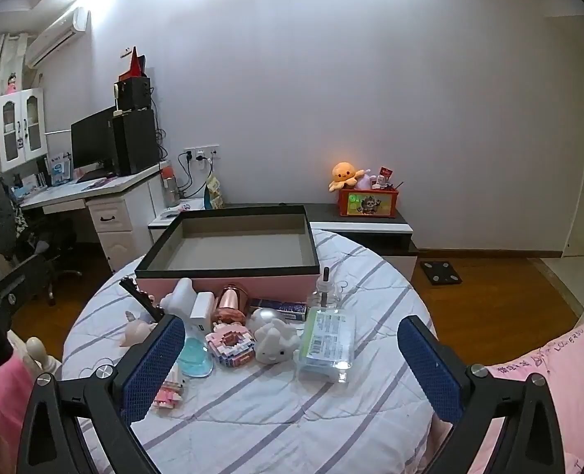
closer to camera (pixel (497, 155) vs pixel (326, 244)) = pixel (326, 244)
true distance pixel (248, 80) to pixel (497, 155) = 1.8 meters
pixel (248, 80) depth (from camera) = 1.3 meters
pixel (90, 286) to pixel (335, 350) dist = 1.9 meters
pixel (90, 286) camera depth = 1.4 meters
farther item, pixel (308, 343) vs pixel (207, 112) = pixel (207, 112)
